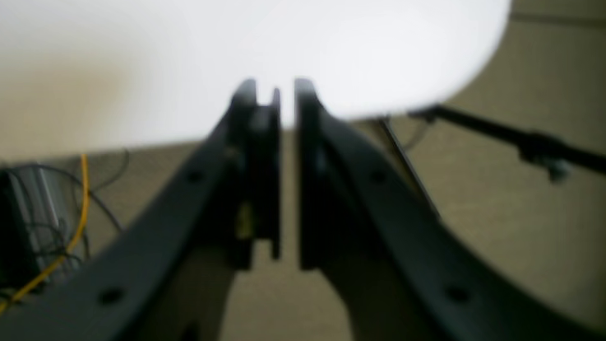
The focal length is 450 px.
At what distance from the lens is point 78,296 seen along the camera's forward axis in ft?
0.19

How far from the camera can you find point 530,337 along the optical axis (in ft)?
0.18

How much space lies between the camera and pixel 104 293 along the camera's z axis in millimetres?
60

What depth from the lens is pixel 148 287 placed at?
2.39 inches

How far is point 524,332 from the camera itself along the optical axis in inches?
2.19

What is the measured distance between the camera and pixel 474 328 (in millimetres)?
56

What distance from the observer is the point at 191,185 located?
0.267 feet
